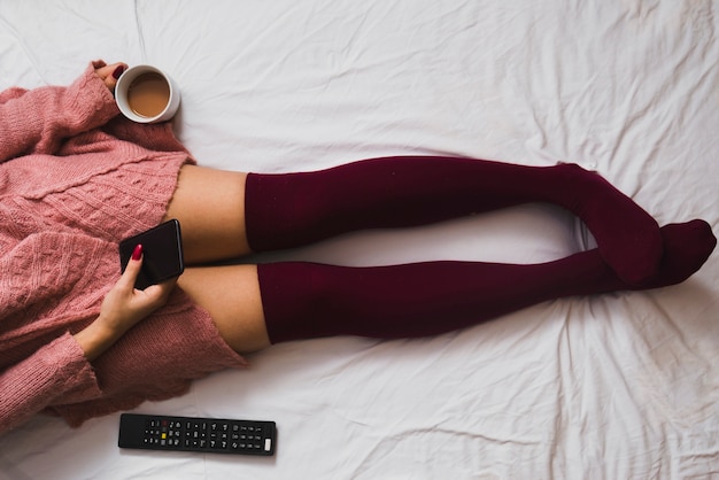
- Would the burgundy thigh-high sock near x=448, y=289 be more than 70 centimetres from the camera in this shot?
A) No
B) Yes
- B
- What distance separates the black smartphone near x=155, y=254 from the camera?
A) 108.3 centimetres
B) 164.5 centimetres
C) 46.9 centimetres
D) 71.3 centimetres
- A
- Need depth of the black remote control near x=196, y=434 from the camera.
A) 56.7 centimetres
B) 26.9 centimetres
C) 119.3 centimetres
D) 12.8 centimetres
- C
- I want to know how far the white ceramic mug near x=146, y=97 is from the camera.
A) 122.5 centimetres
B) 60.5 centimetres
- A
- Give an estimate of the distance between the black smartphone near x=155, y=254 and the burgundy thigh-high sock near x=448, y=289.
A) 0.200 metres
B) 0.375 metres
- B
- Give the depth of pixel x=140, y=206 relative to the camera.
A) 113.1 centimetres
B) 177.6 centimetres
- A
